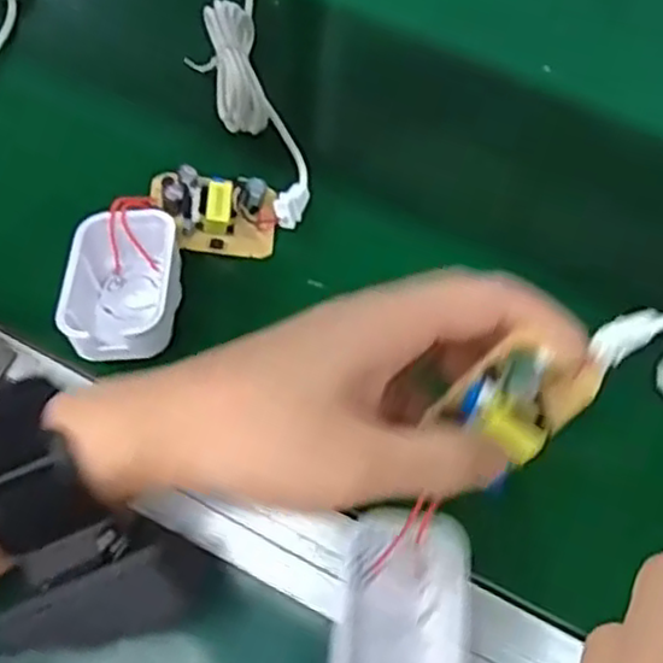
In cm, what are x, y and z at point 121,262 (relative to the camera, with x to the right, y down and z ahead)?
(-9.9, -3.2, 36.7)

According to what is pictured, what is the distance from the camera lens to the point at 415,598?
1.035ft

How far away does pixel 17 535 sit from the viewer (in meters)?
0.24

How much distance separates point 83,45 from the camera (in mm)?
466

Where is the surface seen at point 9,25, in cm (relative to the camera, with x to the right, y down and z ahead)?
(-18.2, -17.2, 44.1)

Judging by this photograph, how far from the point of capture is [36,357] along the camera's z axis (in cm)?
35.9

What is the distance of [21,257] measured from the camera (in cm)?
45.8

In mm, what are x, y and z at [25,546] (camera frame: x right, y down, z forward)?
(-98, 69, 249)

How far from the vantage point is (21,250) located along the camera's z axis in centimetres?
45.7

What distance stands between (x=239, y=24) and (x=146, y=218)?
13.7 cm

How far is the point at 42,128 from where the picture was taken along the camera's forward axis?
1.484 feet

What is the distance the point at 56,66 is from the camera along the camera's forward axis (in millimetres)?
455

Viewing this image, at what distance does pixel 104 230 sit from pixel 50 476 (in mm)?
153

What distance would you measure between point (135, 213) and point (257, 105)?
0.09 m
